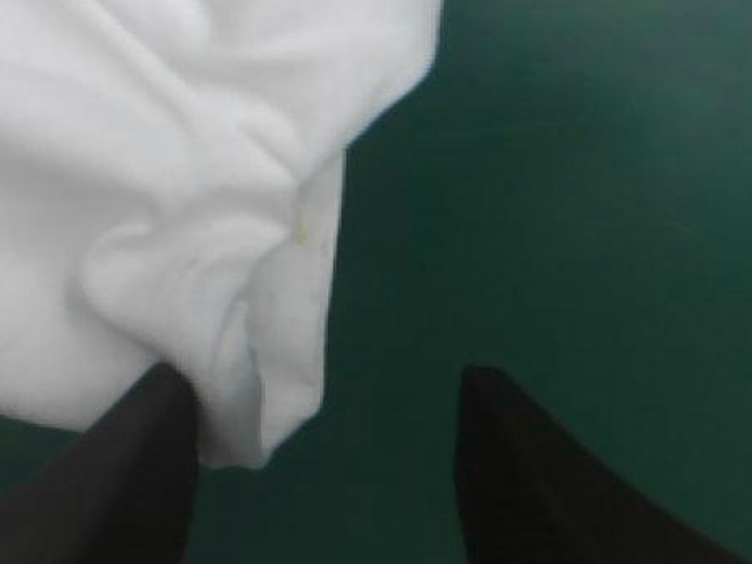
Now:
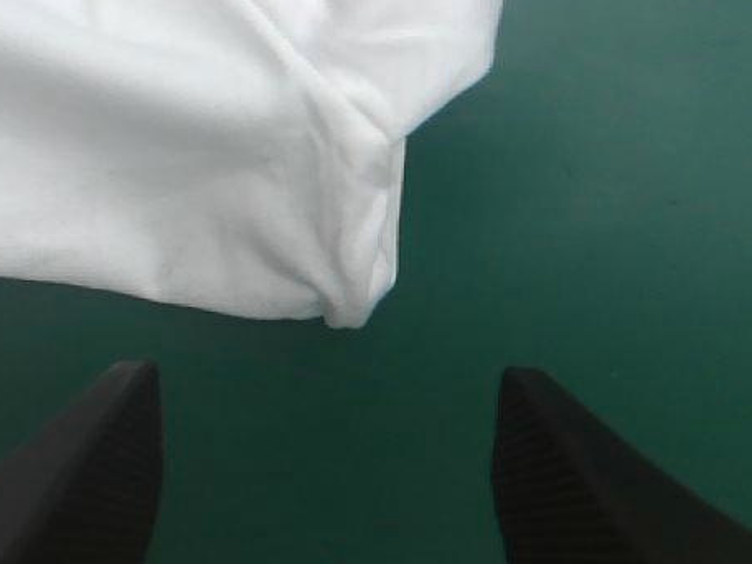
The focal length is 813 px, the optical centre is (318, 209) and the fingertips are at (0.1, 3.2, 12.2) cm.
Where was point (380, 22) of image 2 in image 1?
[270, 26]
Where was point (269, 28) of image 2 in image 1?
[127, 40]
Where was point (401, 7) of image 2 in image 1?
[296, 4]
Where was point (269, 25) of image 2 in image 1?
[126, 35]
